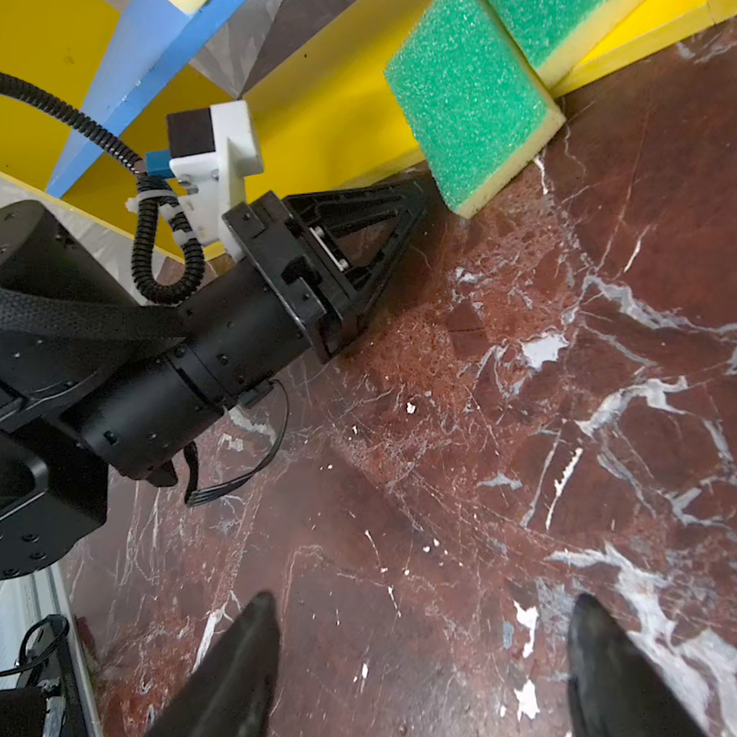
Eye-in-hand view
Going by the photo, to move the back green sponge at column 477, row 107 to where the blue board at column 156, row 41 is, would you go right or left?
=> Left
Can you confirm whether the back green sponge at column 477, row 107 is narrower than 2 inches? (yes/no)
=> No
